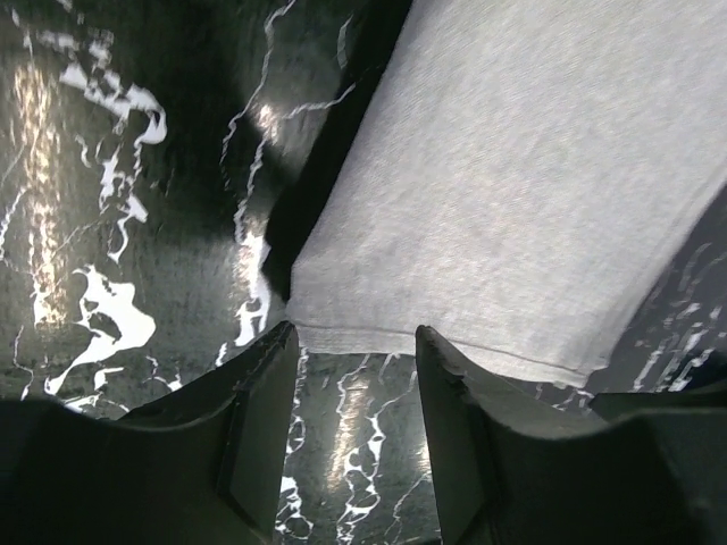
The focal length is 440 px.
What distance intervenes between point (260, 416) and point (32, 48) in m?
0.121

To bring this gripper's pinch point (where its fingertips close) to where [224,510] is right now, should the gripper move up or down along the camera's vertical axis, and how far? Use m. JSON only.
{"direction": "down", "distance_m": 0.019}

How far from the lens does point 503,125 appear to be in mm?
195

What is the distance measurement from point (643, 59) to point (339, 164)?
0.160 meters

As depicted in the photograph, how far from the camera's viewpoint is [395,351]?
0.223 metres

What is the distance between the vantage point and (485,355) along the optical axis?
26.6 cm

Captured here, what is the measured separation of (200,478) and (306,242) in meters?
0.128

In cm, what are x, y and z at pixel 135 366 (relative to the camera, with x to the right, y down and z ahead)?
(-9.5, 3.7, 18.2)

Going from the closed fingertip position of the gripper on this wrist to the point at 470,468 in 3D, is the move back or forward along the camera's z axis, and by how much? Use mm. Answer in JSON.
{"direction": "back", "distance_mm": 73}

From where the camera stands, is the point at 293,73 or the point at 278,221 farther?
the point at 278,221

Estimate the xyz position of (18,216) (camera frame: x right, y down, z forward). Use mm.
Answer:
(-111, -19, 140)

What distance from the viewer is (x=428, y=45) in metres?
0.166

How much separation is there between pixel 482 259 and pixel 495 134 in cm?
6.4

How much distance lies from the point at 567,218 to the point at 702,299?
20.6 centimetres

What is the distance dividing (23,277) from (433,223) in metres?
0.160

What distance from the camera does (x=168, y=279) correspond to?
0.170 meters

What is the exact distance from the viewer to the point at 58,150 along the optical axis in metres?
0.136

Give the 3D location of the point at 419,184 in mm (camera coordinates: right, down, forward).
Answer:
(23, -39, 189)

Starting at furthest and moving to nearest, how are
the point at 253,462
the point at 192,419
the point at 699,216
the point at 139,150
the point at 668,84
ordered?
the point at 699,216
the point at 668,84
the point at 139,150
the point at 253,462
the point at 192,419

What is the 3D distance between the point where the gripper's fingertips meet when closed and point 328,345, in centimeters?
5.5

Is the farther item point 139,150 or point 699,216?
point 699,216

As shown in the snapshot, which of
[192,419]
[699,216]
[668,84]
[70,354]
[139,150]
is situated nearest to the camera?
[192,419]

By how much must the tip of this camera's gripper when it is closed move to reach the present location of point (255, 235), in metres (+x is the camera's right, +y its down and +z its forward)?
(-0.042, -0.036, 0.027)

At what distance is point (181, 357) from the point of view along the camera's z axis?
0.618 feet

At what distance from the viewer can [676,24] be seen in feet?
0.686

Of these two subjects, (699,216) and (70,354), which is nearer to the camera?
(70,354)

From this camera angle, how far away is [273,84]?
15.2 cm
